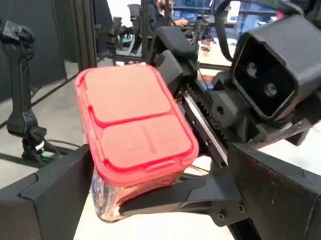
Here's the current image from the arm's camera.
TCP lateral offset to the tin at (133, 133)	Left by 15 millimeters.
